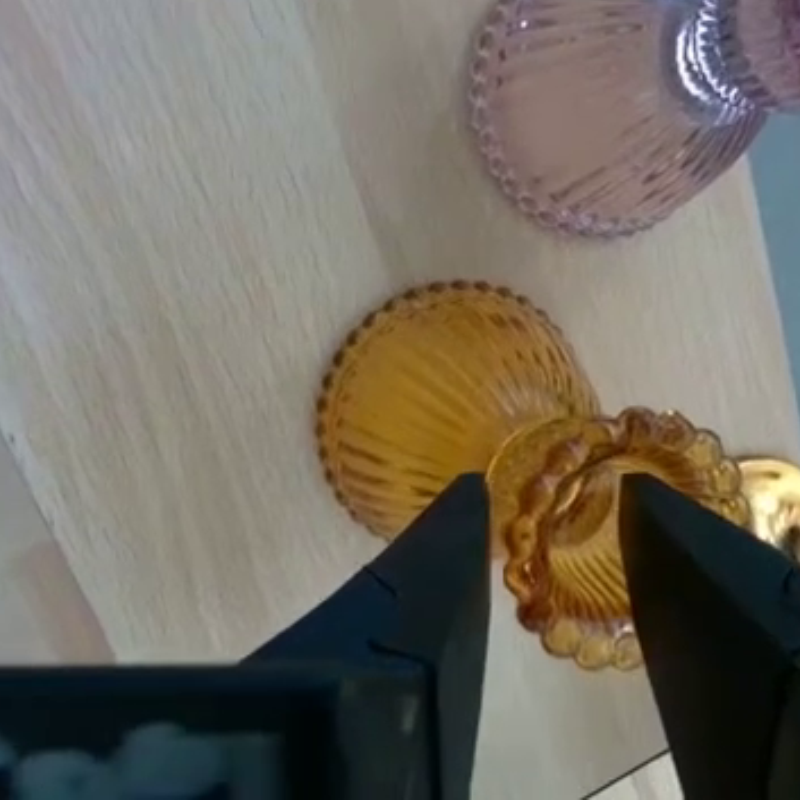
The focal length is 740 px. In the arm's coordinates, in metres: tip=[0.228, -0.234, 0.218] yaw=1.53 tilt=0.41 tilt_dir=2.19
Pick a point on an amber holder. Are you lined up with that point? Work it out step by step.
Amber holder: pixel (454, 395)
Spot straight below the gripper: (563, 506)
Offset right in the picture ≈ -0.001 m
Offset up in the picture ≈ 0.010 m
Picture right, in the arm's axes = (cos(yaw), sin(yaw)) = (cos(1.53), sin(1.53)) = (0.041, 0.999)
Picture up, in the arm's axes = (-sin(yaw), cos(yaw)) = (-0.999, 0.041)
Move = offset right × picture right + offset up × picture up = -0.001 × (0.041, 0.999) + 0.010 × (-0.999, 0.041) = (-0.010, -0.001) m
Target = tip + move = (0.228, -0.234) + (-0.010, -0.001) = (0.218, -0.235) m
Length of the move = √((-0.010)² + (-0.001)²) = 0.010 m
Lined up (within 0.02 m)? 0.010 < 0.02, so yes
